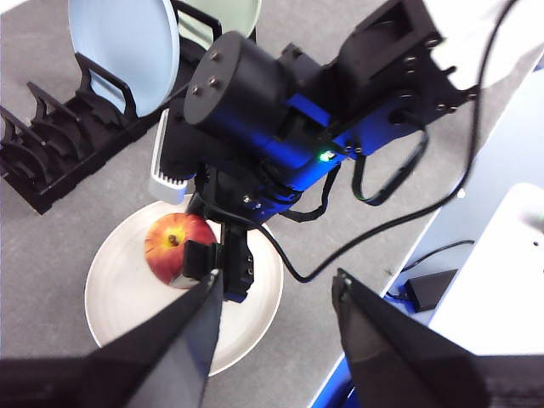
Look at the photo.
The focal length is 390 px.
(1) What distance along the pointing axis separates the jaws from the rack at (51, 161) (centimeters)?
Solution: 34.5 centimeters
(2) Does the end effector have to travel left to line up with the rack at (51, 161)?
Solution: yep
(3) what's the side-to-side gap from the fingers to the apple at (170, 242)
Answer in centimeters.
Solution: left 10.0 centimeters
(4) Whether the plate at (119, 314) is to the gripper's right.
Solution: nope
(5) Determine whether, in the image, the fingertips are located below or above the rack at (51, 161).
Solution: below
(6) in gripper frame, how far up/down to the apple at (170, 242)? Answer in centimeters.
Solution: down 8.7 centimeters
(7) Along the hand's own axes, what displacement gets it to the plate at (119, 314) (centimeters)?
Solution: left 16.1 centimeters; down 17.1 centimeters; forward 21.4 centimeters
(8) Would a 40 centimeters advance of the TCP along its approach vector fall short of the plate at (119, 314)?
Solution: nope
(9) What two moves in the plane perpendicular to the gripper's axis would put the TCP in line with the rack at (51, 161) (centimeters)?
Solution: left 27.5 centimeters; down 4.5 centimeters
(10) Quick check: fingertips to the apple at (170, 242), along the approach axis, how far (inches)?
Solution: 8.2 inches
